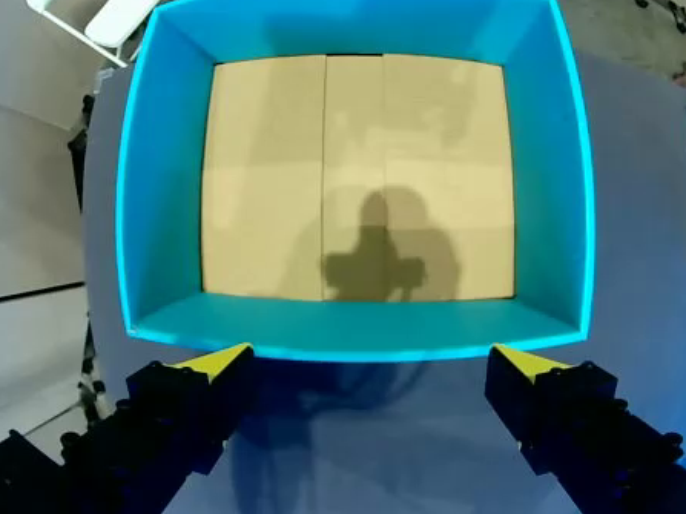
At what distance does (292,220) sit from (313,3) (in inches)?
8.72

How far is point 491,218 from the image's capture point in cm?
32.4

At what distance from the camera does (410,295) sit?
0.339 metres

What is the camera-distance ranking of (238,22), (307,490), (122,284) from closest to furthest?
(122,284)
(238,22)
(307,490)

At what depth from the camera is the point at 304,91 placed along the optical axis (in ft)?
1.074

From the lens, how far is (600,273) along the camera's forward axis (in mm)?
320

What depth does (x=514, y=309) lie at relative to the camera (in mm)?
282

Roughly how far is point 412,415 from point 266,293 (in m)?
0.225

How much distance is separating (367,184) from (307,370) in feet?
0.723

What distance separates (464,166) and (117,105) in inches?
19.16

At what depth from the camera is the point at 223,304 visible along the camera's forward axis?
31.4 cm

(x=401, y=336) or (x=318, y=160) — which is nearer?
(x=401, y=336)

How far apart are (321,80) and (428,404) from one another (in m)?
0.397

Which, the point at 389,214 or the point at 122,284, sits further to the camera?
the point at 389,214

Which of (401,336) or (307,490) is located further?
(307,490)

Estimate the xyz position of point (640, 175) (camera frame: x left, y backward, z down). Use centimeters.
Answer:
(-41.4, -30.0, -10.3)

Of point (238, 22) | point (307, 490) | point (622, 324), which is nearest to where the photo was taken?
point (238, 22)

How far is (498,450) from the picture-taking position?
35.3cm

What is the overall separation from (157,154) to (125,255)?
0.100 m

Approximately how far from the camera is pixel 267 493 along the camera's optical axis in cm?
38.9

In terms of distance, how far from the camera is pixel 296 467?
37.8 cm

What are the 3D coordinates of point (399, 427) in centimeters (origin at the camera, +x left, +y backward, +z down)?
(-6.5, -36.0, 21.3)

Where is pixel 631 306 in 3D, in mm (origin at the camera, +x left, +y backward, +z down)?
(-399, -318, 82)
